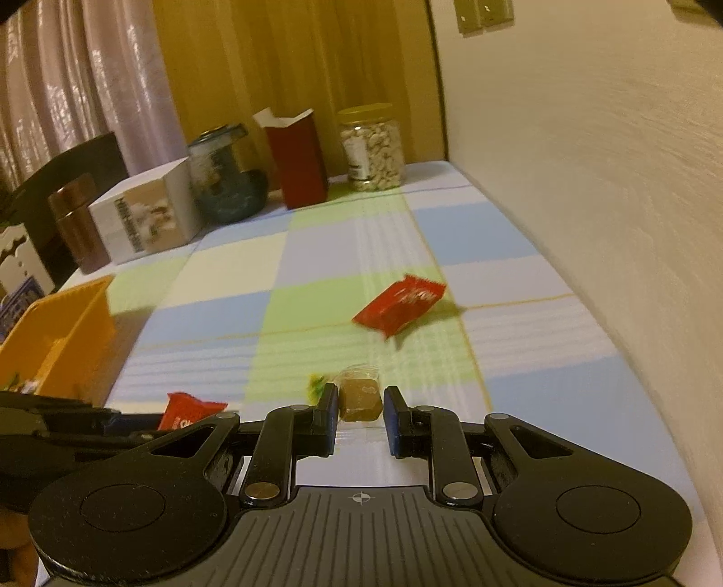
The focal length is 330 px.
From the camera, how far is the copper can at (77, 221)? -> about 477 millimeters
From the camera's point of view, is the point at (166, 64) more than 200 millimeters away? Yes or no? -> yes
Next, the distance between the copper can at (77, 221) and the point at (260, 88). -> about 442 millimeters
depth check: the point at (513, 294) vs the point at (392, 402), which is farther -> the point at (513, 294)
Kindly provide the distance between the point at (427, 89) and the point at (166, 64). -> about 507 millimeters
